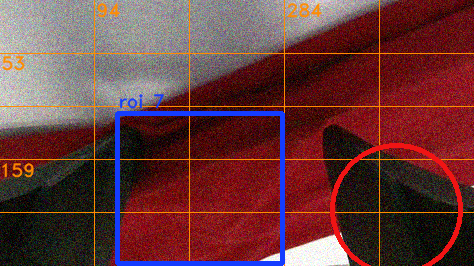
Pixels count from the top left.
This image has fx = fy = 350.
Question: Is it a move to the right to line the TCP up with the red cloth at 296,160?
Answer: Yes

